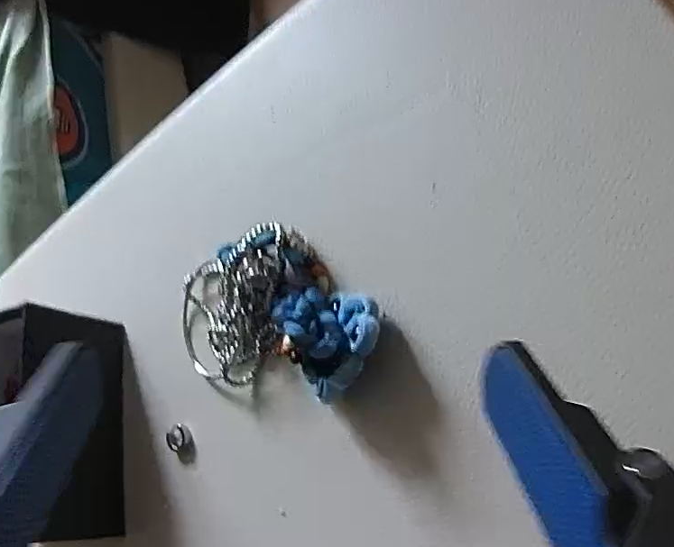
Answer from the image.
Prompt: closer to camera: the point at (588, 509) or the point at (439, 24)?
Response: point at (588, 509)

Prompt: Find the depth of the point at (412, 185). Answer in centimetres.
Response: 19.5

Prompt: I'm wondering how far the point at (410, 189) is from the point at (588, 509). Answer in centimetres.
Response: 13.8

Prompt: For this image, determine the depth of the point at (250, 530). Answer in centimetres.
Response: 20.5

